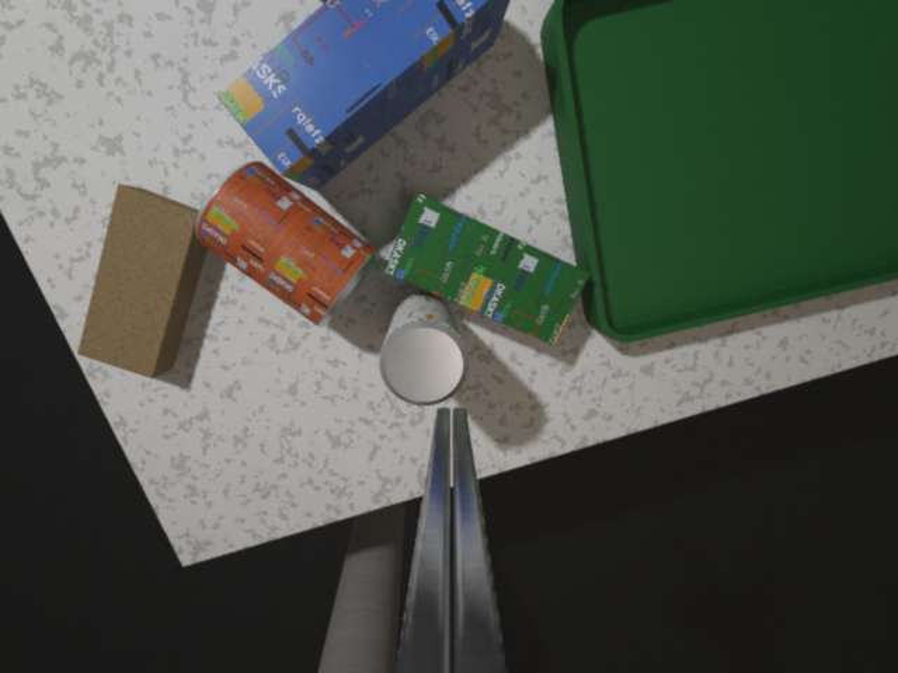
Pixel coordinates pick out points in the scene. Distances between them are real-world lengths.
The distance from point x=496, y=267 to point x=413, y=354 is 113 millimetres.
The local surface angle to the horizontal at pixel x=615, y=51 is 0 degrees.
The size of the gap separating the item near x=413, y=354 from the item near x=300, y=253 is 36 millimetres.
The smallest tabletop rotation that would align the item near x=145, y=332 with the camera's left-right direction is 68 degrees.
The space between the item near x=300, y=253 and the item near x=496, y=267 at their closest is 8 millimetres.
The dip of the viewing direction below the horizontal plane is 77 degrees.
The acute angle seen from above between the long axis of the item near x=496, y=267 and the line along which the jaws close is 24 degrees.
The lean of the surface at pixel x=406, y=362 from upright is 90 degrees.
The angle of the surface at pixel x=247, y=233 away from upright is 84 degrees.
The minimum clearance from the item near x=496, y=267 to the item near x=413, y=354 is 6 millimetres.
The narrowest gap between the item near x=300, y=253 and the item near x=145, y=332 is 11 millimetres.
